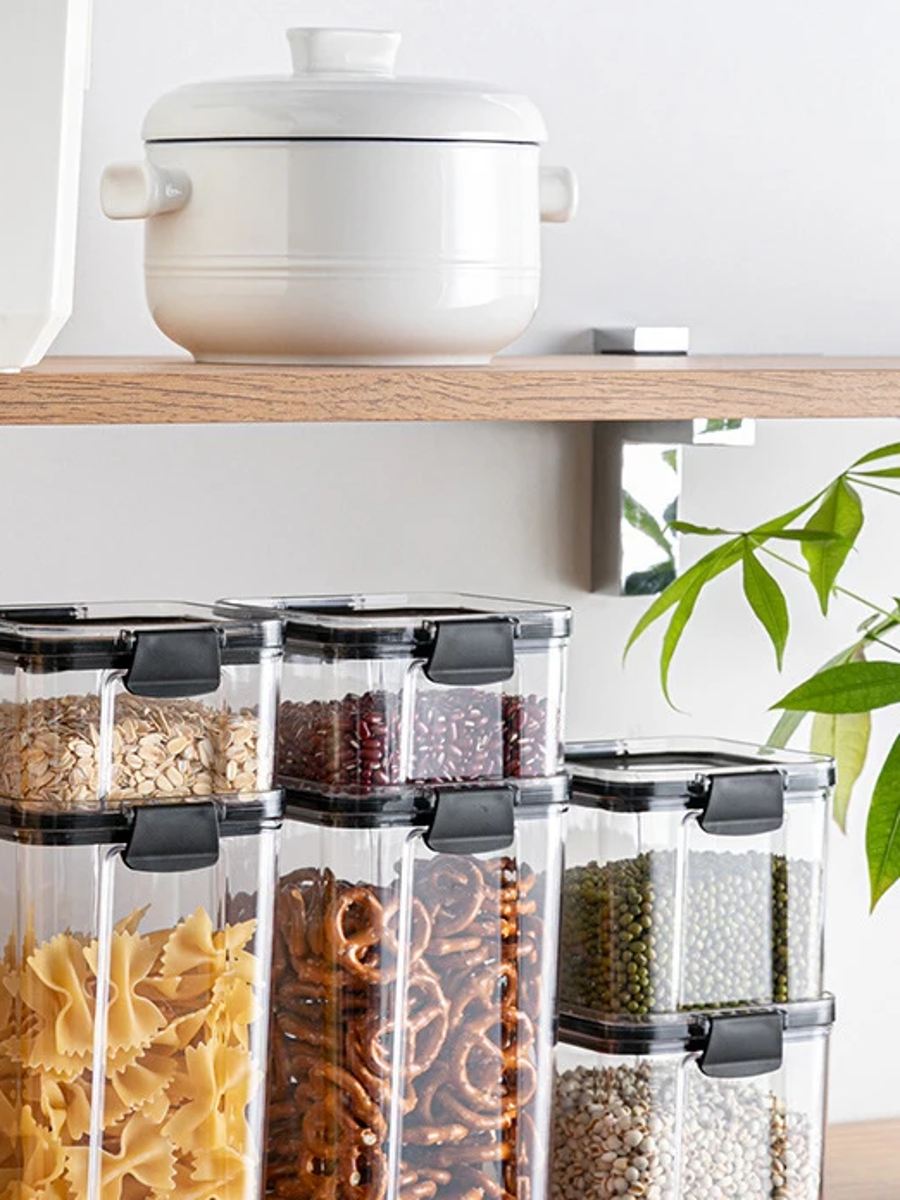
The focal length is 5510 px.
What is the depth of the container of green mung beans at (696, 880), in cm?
223.5
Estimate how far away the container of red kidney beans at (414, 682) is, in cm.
216.2
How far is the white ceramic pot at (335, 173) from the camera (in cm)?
213.2
